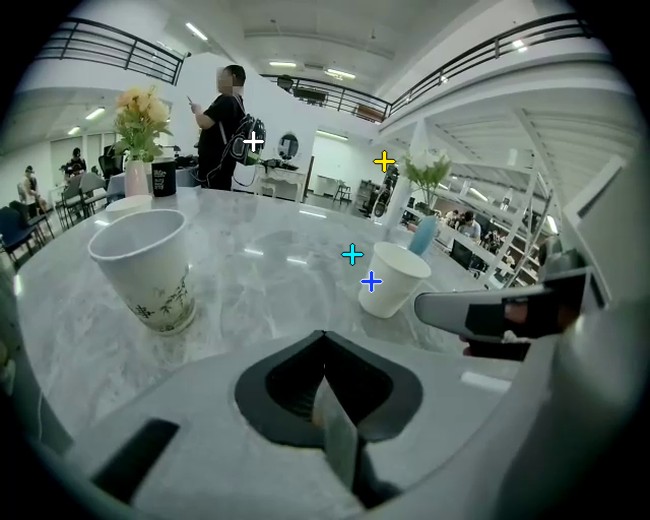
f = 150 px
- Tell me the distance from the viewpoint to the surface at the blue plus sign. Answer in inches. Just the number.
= 7
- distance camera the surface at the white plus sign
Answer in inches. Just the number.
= 39
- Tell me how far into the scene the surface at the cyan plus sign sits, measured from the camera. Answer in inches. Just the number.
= 12
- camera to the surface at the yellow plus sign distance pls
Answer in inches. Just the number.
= 178
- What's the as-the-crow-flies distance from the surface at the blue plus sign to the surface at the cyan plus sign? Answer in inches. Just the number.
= 6
